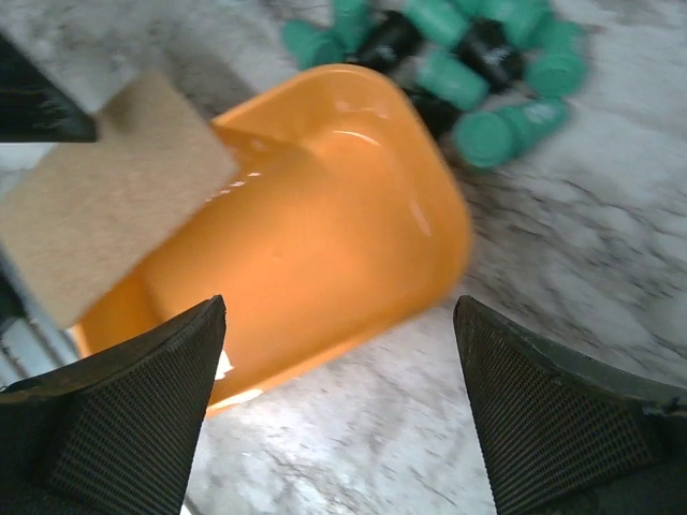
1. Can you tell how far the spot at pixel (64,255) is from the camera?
Estimated at 25.4 centimeters.
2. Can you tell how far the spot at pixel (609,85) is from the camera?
Estimated at 29.4 centimeters.
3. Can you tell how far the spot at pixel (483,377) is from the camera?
Estimated at 12.0 centimeters.
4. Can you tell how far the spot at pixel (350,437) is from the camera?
Estimated at 28.7 centimeters.
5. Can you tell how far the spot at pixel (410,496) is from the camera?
Estimated at 27.6 centimeters.
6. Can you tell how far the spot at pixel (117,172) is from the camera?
Estimated at 25.6 centimeters.
